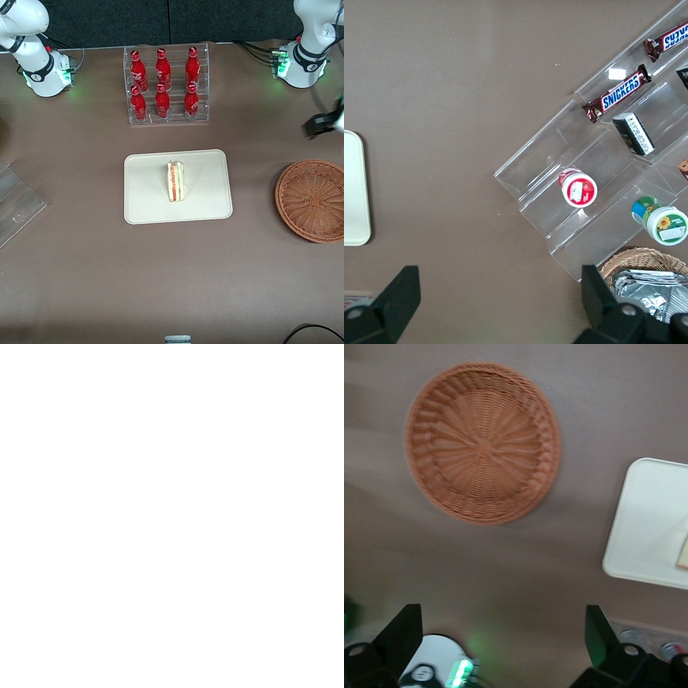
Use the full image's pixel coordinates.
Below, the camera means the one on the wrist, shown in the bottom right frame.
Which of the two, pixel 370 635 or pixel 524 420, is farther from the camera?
pixel 370 635

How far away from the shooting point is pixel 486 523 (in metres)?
0.559

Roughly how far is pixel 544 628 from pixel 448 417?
531 mm

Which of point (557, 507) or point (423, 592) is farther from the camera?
point (423, 592)

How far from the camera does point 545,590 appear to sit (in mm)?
650

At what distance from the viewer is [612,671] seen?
3.49 inches

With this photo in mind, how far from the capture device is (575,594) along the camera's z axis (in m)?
0.645

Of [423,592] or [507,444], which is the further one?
[423,592]

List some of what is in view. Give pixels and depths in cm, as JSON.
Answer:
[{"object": "reddish-brown wicker basket", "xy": [483, 443], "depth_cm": 55.4}, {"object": "cream tray", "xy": [653, 524], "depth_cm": 57.4}]

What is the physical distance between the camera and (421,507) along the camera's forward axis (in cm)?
62.4

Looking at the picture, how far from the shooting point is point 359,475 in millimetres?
619

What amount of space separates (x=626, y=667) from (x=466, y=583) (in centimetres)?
60.8

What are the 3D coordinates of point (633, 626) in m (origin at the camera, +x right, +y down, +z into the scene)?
(0.284, 0.265, 0.651)

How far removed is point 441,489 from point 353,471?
0.691 ft

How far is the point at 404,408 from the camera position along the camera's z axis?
0.566m

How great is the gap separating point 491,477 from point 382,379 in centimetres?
28.4

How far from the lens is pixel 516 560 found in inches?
25.07

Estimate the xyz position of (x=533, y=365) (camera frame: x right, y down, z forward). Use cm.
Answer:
(3.3, -27.8, 51.6)
